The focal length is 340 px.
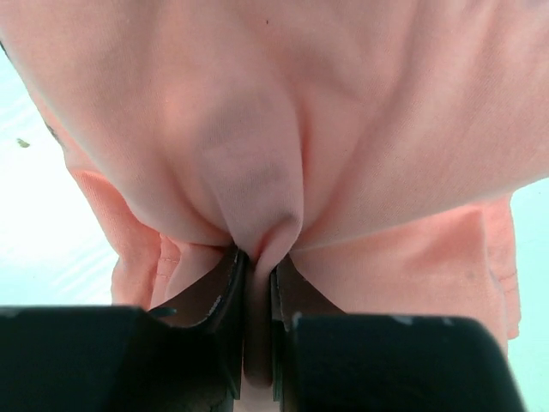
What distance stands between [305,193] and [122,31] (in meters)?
0.08

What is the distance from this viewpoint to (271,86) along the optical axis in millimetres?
114

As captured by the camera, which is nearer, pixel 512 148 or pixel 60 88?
pixel 60 88

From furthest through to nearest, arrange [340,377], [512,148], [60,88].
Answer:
1. [512,148]
2. [60,88]
3. [340,377]

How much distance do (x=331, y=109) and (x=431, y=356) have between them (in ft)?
0.34

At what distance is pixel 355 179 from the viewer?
0.409 ft

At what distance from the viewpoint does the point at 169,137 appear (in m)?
0.11

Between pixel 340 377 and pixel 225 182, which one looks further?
pixel 225 182

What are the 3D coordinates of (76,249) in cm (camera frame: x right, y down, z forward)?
(-8.3, 1.7, 14.1)

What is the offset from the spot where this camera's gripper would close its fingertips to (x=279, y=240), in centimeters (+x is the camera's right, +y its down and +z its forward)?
(0.8, -0.7, -3.4)

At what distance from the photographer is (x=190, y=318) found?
67mm

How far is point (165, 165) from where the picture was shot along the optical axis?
0.11 meters

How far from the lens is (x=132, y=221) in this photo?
0.14 m

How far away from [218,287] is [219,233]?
0.111ft

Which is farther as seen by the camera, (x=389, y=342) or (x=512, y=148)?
(x=512, y=148)

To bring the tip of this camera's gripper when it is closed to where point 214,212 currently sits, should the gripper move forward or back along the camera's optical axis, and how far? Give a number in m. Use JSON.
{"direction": "back", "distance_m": 0.033}

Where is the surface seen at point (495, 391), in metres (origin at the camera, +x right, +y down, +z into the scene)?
(0.019, 0.016, 0.028)

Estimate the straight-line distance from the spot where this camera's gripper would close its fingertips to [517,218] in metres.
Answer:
0.15

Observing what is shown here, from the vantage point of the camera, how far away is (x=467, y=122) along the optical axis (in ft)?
0.41

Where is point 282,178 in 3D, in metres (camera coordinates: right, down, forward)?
(0.003, -0.010, 0.113)

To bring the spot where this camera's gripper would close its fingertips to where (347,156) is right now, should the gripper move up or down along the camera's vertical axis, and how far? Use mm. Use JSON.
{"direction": "up", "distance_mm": 37}

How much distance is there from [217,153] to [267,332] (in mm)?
60

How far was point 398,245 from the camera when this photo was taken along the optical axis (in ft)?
0.48

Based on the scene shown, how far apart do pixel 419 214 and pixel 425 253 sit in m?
0.03

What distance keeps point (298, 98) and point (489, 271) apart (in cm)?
12.3

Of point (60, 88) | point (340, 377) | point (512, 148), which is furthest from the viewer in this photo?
point (512, 148)

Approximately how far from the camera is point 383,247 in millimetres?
146
